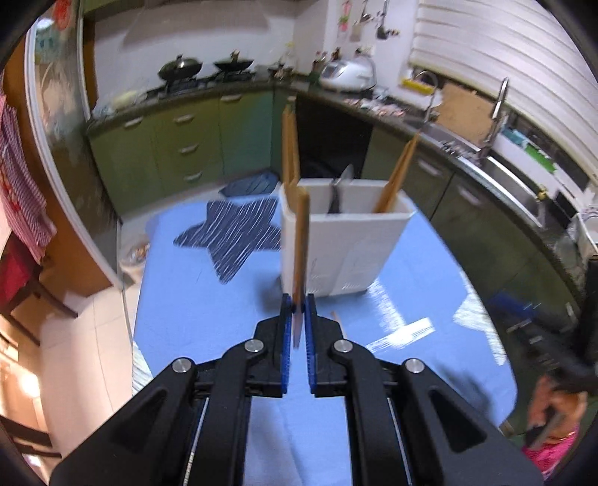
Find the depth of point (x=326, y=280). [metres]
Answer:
0.300m.
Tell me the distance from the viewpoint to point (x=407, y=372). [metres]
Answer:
0.063m.
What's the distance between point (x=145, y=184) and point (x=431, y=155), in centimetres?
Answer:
167.1cm.
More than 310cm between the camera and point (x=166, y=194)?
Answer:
No.
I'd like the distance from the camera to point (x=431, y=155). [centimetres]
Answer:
69.5cm.
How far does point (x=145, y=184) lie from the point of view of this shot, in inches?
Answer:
51.7in.
